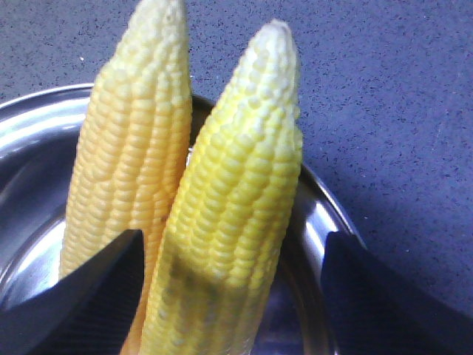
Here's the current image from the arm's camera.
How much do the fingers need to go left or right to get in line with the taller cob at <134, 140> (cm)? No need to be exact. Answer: left 4 cm
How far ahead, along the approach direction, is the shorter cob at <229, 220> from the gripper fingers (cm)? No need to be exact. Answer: 1 cm
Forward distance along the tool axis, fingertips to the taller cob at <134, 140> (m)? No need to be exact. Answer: 0.03 m
